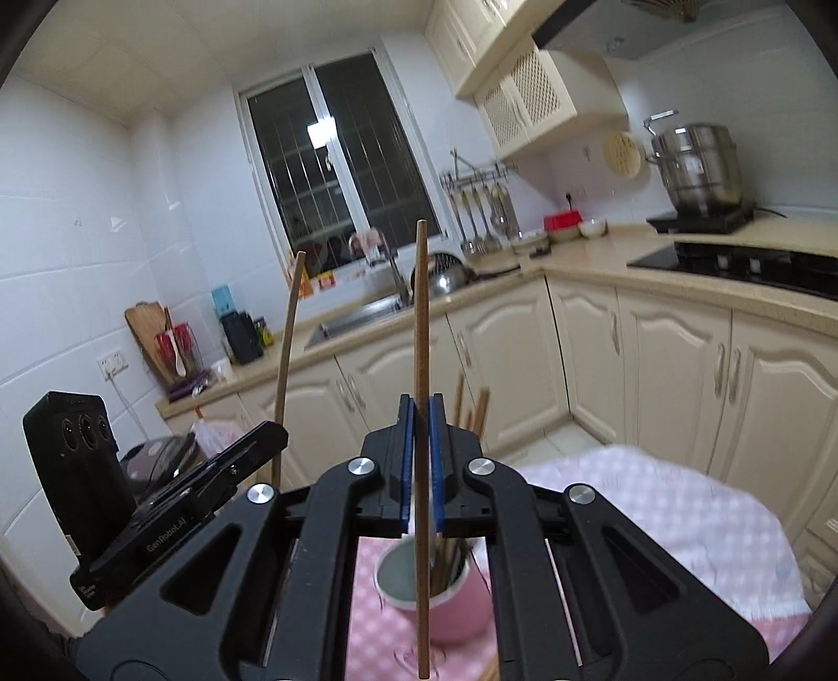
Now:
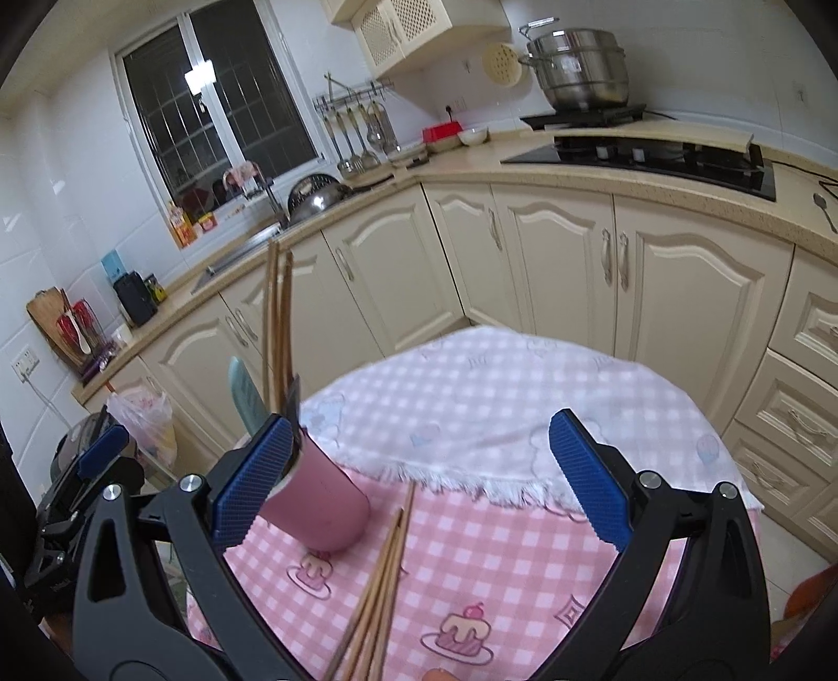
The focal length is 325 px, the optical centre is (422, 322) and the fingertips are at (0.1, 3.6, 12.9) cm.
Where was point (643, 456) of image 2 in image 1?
[736, 574]
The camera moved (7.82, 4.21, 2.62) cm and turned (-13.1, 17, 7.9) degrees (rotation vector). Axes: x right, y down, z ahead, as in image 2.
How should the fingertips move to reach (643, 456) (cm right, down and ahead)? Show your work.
In image 1: (736, 574)
Lens distortion: too large to triangulate
Depth by eye ~ 20.7 cm
Right of the camera ~ 18.5 cm
Down from the camera ~ 11.1 cm
Offset = (right, down, depth) - fingertips = (18.5, 11.1, 20.7) - (0.1, 3.6, 12.9) = (18.4, 7.5, 7.8) cm
Is that point where the fingertips would close? no
